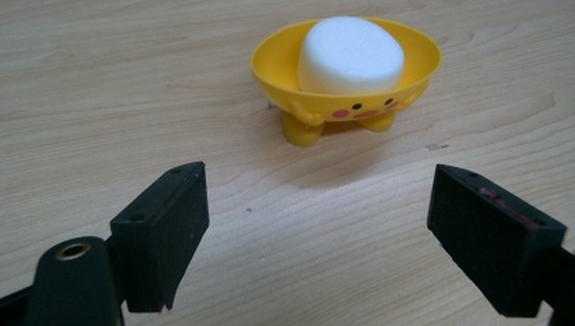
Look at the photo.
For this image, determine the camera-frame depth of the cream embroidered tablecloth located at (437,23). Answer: I can't see the cream embroidered tablecloth here.
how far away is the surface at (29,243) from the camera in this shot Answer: Maybe 0.164 meters.
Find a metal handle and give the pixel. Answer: I don't see any metal handle in this image.
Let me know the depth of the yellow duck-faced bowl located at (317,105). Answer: 0.172 meters from the camera.
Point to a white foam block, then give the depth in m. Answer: (350,54), 0.178 meters
